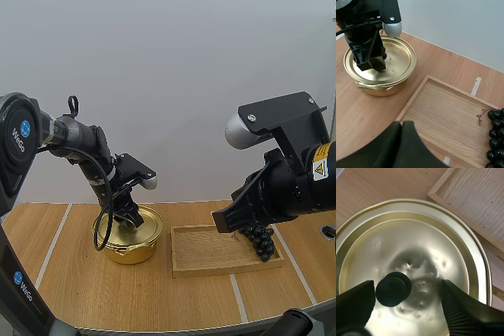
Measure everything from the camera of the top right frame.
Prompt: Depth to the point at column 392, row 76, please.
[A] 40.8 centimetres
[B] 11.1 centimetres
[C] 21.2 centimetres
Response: [A]

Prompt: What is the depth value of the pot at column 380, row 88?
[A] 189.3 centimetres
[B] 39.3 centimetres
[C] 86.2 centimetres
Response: [B]

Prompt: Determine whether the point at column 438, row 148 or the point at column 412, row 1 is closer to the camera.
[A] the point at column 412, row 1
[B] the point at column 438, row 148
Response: [B]

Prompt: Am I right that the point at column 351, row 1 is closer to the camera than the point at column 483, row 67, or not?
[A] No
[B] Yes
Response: [B]

